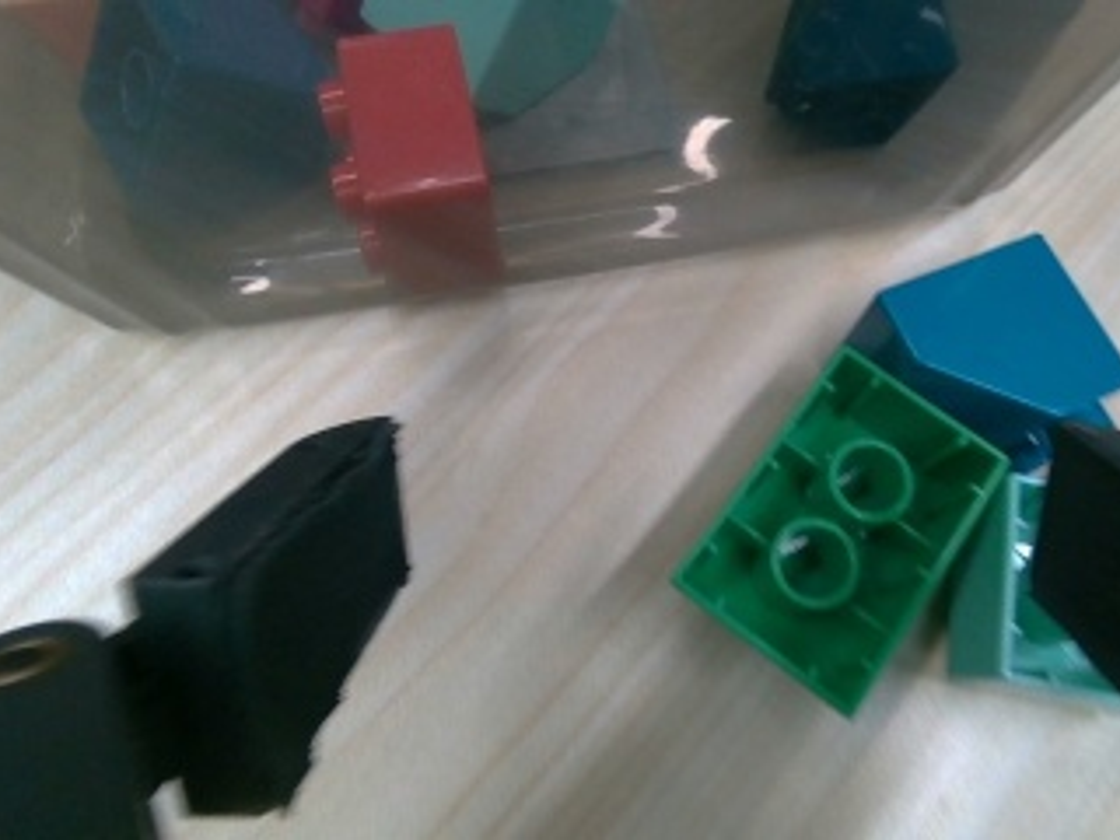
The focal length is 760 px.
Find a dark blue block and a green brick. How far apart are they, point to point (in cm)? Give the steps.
Dark blue block: at (866, 61), depth: about 10.9 cm
Green brick: at (817, 565), depth: about 11.6 cm
Offset across the image: about 7.4 cm
Depth offset = 11.6 - 10.9 = 0.7 cm
Distance = sqrt(offset across the image^2 + depth offset^2) = sqrt(7.4^2 + 0.7^2) = 7.4 cm
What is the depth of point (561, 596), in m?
0.130
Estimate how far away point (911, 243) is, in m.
0.158
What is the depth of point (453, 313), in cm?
14.7
